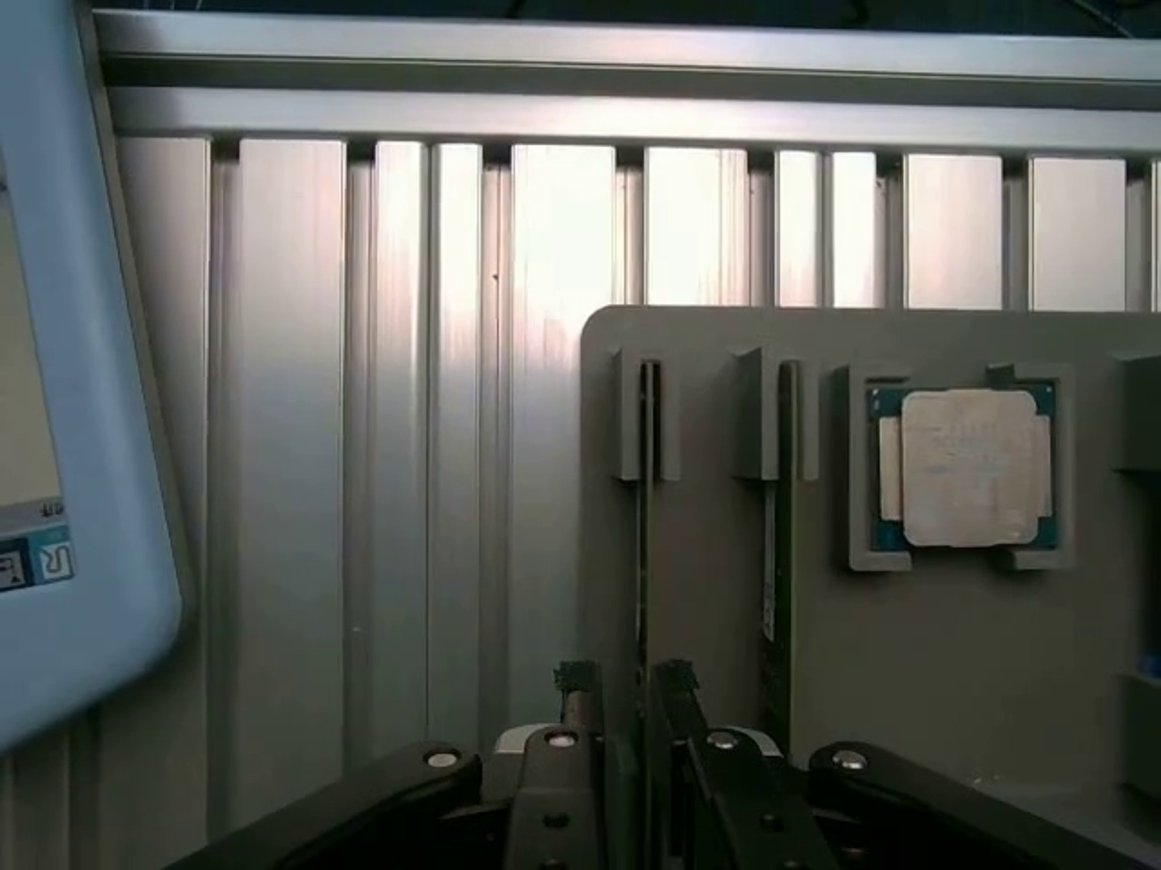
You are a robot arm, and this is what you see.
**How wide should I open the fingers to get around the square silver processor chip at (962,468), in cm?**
3.9 centimetres, roughly.

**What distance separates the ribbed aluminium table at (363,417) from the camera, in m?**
I'd say 0.210 metres.

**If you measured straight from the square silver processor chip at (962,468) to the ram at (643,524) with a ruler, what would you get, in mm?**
Roughly 90 millimetres in a straight line.

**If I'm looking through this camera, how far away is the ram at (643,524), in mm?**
About 187 millimetres from the camera.

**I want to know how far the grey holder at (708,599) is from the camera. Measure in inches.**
The camera is 8.1 inches from the grey holder at (708,599).

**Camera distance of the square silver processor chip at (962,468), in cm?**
19.4 centimetres.

